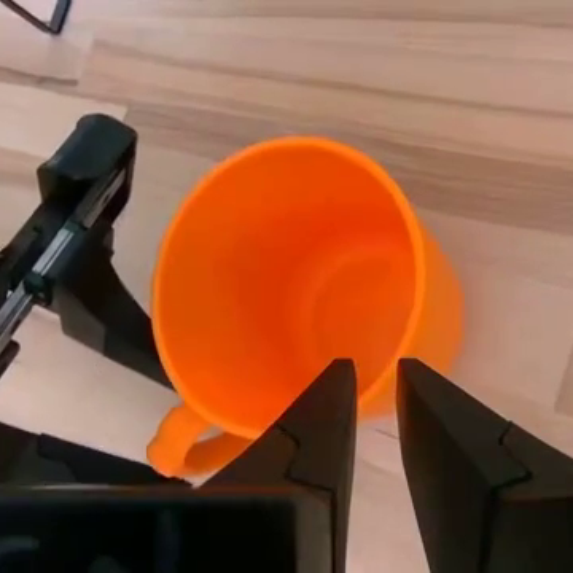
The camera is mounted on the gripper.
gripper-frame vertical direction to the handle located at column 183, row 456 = Down
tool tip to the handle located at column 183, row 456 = 8.9 centimetres
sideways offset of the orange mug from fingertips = Left: 2.4 centimetres
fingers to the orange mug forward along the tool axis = 11.6 centimetres
